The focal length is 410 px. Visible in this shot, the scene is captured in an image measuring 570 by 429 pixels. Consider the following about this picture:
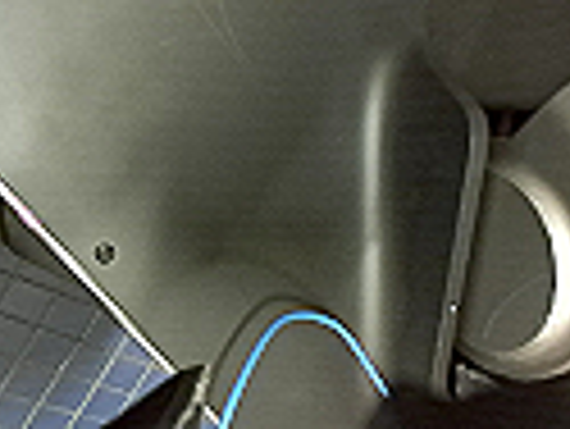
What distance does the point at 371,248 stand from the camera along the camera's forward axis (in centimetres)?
23.4

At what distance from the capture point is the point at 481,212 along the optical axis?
210 millimetres

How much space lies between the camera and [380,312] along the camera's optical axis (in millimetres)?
239

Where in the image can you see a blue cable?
[307,317]

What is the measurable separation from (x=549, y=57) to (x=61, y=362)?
60.5 centimetres

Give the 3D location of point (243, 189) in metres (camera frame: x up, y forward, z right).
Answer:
(0.013, 0.211, -0.021)

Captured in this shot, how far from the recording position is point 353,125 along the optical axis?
0.735 feet

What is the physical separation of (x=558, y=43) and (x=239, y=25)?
24.6 cm

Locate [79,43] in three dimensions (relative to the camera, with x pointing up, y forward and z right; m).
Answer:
(0.074, 0.173, -0.089)

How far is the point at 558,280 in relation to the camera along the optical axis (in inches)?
7.12

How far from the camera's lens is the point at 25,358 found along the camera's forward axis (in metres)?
0.49

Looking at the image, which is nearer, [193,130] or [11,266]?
[193,130]

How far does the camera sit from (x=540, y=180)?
0.19m

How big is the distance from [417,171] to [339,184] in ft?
0.13

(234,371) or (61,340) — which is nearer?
(234,371)

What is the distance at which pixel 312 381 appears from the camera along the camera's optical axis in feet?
0.80

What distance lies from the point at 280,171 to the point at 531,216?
11.9 cm

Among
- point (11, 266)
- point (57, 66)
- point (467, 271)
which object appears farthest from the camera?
point (11, 266)
